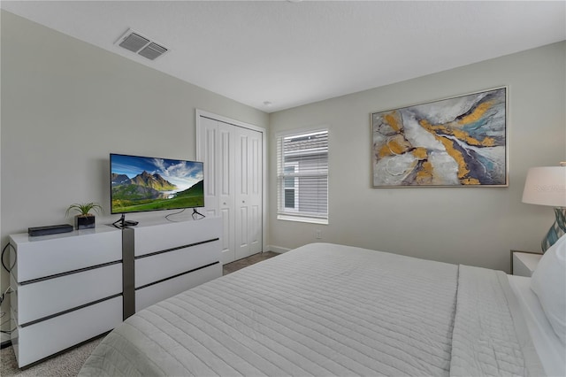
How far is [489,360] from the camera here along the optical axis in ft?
2.59

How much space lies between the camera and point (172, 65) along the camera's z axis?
2.58 meters

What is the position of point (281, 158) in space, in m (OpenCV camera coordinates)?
(-0.02, -0.53, 4.20)

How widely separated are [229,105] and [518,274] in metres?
3.81

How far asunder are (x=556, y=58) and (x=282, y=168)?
133 inches

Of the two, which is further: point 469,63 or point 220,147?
point 220,147

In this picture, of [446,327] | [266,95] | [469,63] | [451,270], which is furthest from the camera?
[266,95]

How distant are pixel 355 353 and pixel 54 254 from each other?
2045mm

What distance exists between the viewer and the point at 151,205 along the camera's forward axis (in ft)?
7.98

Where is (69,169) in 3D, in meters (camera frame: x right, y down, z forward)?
(-1.90, -0.17, 2.08)

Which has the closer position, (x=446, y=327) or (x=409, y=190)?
(x=446, y=327)

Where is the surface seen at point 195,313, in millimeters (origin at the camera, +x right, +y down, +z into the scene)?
(-407, 579, 1080)

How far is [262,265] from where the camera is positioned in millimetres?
1725

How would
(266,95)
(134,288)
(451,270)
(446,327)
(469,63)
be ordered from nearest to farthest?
1. (446,327)
2. (451,270)
3. (134,288)
4. (469,63)
5. (266,95)

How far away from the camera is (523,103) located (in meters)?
2.31

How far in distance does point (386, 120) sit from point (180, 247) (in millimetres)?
2910

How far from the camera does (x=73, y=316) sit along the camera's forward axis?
1.74 m

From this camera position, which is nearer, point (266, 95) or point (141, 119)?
point (141, 119)

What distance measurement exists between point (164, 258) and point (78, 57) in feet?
6.62

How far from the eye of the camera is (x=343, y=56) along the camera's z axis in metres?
2.41

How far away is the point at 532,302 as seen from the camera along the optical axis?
1.16 metres

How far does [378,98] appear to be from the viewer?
3.15 meters

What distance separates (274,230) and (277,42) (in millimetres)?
2982
